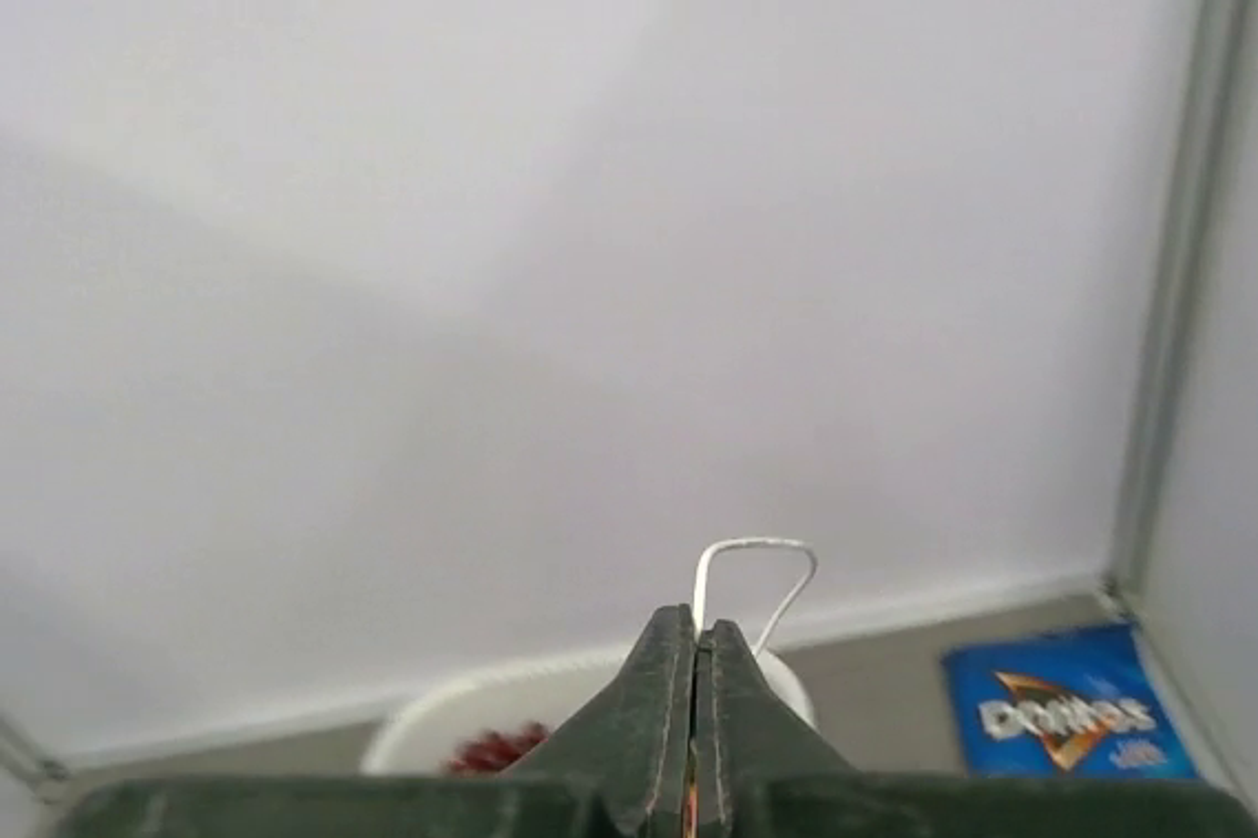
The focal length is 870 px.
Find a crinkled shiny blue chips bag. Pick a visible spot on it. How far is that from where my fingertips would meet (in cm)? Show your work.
Where the fingertips would meet: at (694, 634), depth ≈ 14.9 cm
Crinkled shiny blue chips bag: at (1053, 706), depth ≈ 72.5 cm
Forward = object depth − fingertip depth = 72.5 − 14.9 = 57.6 cm
Right of the fingertips ≈ 29.1 cm
Down from the fingertips ≈ 13.0 cm
Straight-line distance = √(forward² + right² + down²) = √(57.6² + 29.1² + 13.0²) = 65.8 cm
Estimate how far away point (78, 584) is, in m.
0.799
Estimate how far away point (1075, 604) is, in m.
0.855
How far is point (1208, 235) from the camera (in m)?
0.636
